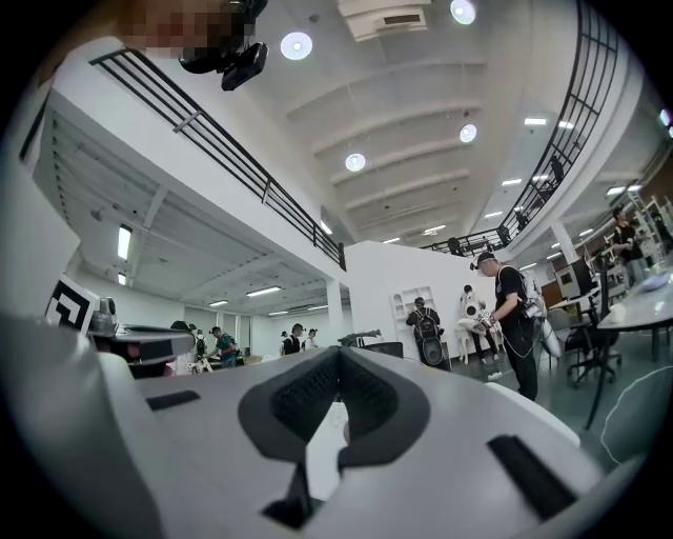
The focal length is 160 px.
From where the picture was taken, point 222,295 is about 4909 mm away.
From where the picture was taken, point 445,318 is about 3354 mm away.
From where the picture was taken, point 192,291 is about 4096 mm away.
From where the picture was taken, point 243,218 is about 1696 mm away.
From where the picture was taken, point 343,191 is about 6305 mm away.
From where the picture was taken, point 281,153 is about 3245 mm away.
